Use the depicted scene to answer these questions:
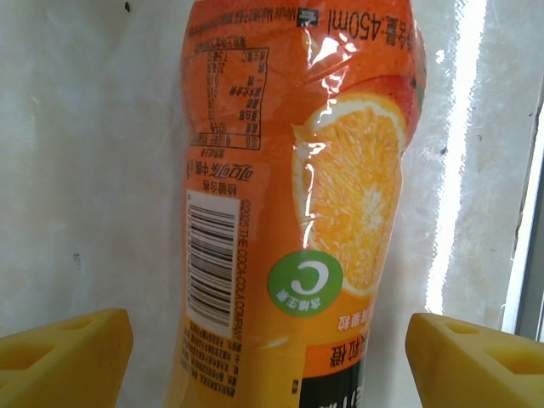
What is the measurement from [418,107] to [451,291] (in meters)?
0.079

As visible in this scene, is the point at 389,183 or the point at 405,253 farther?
the point at 405,253

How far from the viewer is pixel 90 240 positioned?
14.4 cm

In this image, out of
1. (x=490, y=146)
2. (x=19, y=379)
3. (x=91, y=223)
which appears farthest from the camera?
(x=91, y=223)

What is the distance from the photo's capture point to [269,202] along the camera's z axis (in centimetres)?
7.0

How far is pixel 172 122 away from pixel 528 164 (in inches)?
5.24

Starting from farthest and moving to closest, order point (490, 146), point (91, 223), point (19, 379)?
point (91, 223), point (490, 146), point (19, 379)

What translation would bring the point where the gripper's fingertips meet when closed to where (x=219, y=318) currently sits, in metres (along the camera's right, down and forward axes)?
(-0.012, -0.008, -0.016)

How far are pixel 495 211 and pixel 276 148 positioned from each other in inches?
3.84

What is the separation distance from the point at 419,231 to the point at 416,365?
2.02 inches

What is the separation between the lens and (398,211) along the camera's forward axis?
4.91 inches

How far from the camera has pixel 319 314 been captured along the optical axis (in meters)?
0.074

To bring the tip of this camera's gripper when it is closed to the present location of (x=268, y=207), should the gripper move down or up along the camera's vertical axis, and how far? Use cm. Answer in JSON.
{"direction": "up", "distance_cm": 3.4}

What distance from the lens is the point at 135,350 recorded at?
5.76 inches

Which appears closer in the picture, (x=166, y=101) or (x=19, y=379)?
(x=19, y=379)

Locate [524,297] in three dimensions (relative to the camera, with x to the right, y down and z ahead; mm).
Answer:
(95, 33, 122)

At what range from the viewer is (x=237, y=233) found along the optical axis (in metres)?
0.073

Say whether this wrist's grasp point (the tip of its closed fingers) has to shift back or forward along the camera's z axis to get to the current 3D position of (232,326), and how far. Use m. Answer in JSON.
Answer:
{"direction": "back", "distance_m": 0.018}

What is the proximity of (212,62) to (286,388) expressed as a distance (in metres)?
0.074

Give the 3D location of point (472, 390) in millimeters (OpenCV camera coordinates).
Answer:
(41, 37, 66)

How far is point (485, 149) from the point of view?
4.67 inches

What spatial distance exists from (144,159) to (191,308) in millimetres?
76

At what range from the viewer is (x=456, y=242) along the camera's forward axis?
0.123 metres

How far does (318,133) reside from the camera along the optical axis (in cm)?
6.7

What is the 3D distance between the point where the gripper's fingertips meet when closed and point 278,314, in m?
0.023

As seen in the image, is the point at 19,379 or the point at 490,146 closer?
the point at 19,379

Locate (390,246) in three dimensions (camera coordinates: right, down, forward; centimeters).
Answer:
(4.7, 1.5, 12.6)
